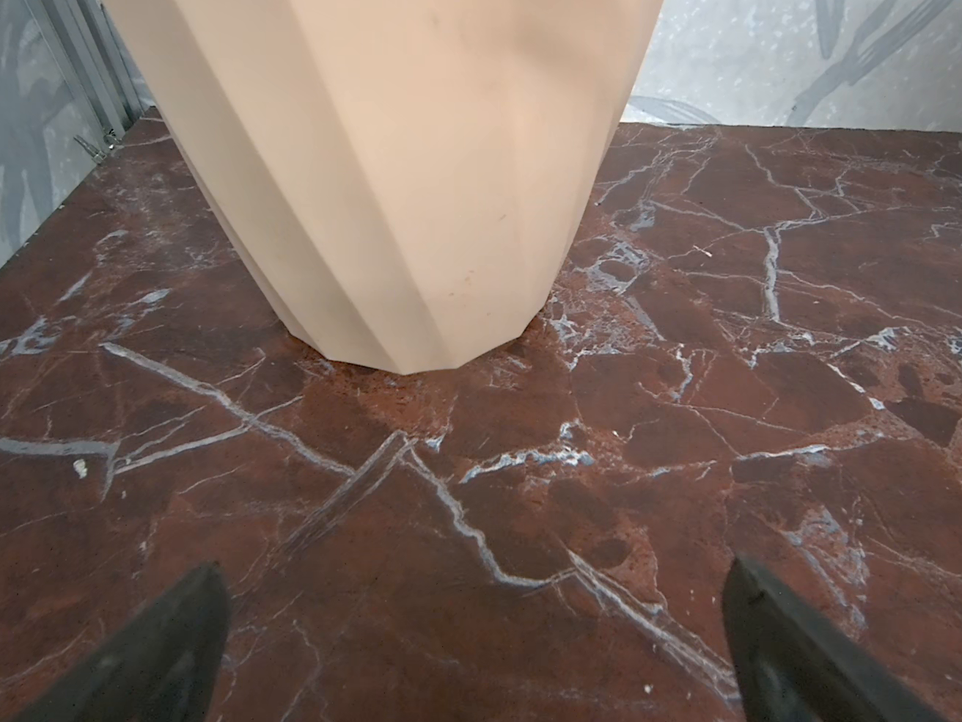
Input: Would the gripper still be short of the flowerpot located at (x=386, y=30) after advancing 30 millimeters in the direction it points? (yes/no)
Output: yes
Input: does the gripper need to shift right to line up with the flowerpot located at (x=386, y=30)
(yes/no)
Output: no
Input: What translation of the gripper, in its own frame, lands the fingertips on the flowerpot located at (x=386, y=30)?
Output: left: 19 millimeters, up: 89 millimeters and forward: 60 millimeters
